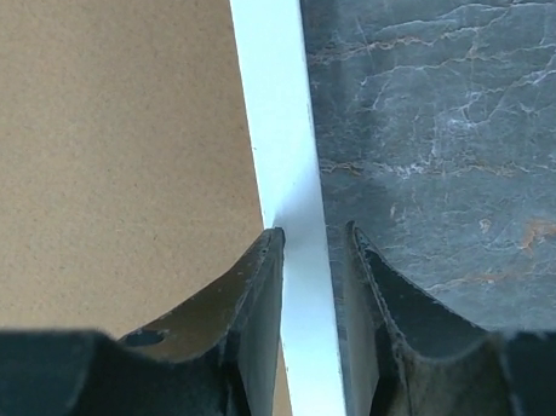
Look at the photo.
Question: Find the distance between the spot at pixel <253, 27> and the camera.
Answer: Approx. 14.0 centimeters.

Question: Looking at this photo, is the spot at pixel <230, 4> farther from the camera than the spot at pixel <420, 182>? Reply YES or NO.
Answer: NO.

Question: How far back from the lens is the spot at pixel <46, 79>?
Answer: Approx. 15.7 centimeters.

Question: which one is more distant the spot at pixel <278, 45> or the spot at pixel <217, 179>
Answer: The spot at pixel <217, 179>.

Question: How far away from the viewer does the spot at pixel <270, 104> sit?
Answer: Approx. 14.6 centimeters.

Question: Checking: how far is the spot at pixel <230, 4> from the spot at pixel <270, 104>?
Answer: Approx. 3.1 centimeters.

